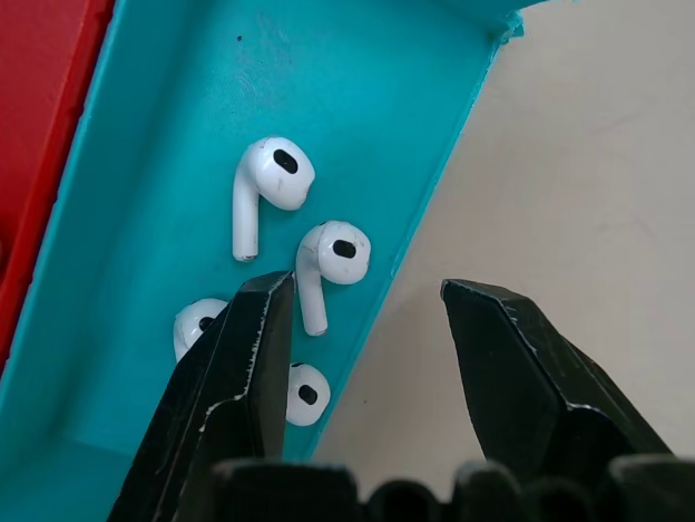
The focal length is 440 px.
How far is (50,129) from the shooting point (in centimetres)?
7.8

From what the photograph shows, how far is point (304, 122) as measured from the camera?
0.366 feet

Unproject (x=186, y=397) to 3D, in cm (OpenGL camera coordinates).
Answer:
(-2.3, -1.9, -6.2)

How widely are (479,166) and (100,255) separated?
9.6 cm

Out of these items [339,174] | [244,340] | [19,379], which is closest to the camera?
[244,340]

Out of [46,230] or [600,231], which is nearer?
[46,230]

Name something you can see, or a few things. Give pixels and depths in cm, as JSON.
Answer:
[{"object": "earbuds", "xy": [331, 254], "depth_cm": 10.5}, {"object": "teal tray", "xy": [157, 234], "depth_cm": 11.0}]

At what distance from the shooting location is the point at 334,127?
113 mm

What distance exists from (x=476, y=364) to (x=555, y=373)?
0.084 feet

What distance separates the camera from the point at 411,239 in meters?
0.117

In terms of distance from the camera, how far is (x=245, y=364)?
2.51 inches

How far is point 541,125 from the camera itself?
0.113 meters

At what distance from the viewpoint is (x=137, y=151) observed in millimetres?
100

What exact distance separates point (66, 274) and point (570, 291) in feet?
0.416

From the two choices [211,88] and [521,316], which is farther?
[211,88]

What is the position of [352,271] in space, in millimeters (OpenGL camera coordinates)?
(1, -3, -107)

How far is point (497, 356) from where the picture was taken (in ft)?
0.255

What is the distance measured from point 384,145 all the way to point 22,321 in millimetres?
89
